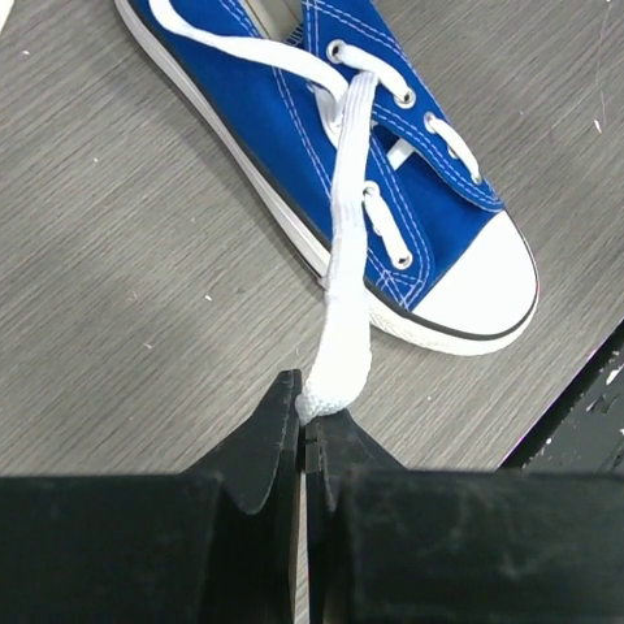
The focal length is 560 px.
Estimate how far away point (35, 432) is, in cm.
23.8
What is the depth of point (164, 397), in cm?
25.4
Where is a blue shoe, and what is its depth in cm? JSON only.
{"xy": [293, 74], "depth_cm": 22.6}
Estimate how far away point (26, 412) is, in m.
0.237
